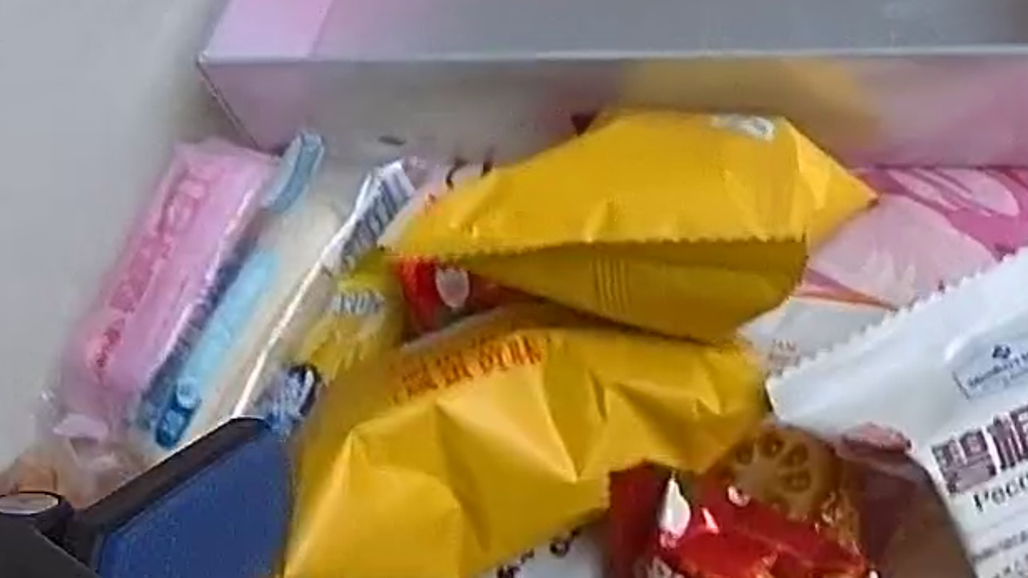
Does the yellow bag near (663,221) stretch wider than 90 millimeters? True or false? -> False
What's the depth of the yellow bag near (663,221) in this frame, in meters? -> About 0.220 meters
